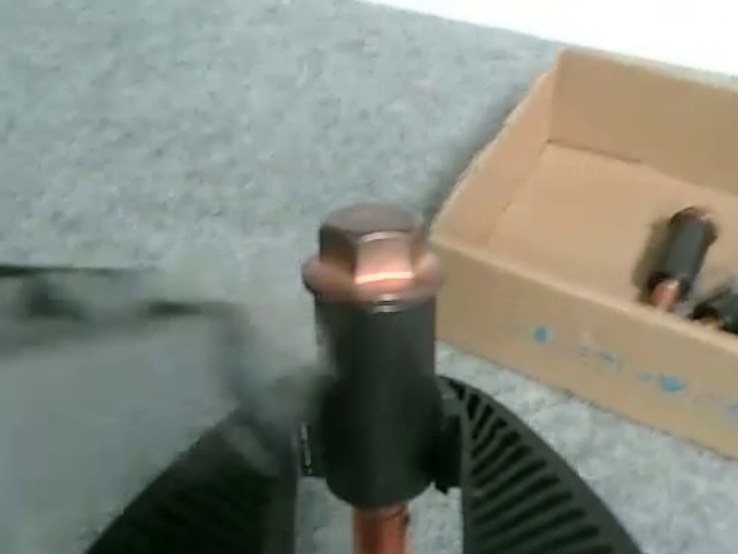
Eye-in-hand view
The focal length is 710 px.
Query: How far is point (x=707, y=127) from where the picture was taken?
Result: 32.0 centimetres
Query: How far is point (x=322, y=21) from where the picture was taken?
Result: 47.0 centimetres
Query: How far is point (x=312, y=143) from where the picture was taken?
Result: 37.0 centimetres
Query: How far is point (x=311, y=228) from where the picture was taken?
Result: 32.3 centimetres
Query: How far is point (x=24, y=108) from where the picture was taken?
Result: 39.5 centimetres
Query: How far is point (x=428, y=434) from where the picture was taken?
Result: 10.6 centimetres
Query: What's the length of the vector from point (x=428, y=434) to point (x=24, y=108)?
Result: 36.6 centimetres
